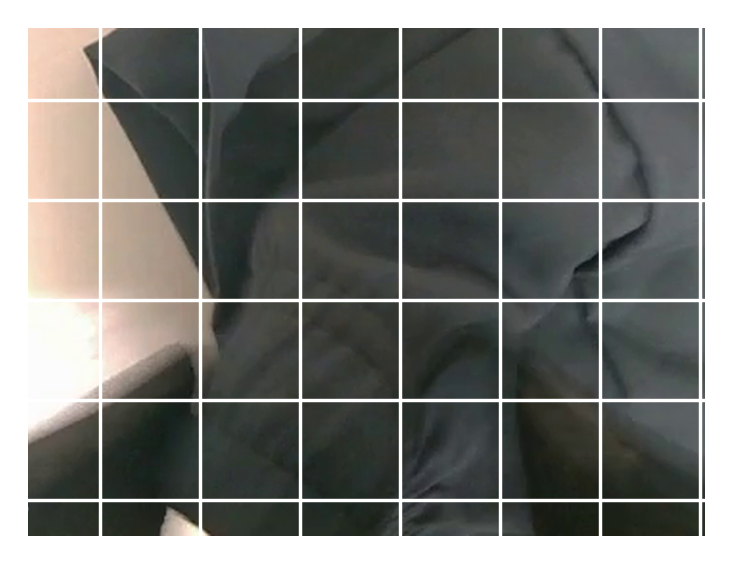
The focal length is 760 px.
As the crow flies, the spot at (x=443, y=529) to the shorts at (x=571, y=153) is 8 centimetres.
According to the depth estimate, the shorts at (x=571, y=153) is 15 centimetres from the camera.
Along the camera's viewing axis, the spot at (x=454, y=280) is 14 centimetres out.
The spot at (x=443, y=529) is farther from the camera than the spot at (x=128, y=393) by 4 centimetres.
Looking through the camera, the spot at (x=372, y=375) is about 13 centimetres away.
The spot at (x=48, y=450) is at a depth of 9 centimetres.
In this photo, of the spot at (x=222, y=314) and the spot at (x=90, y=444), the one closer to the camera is the spot at (x=90, y=444).
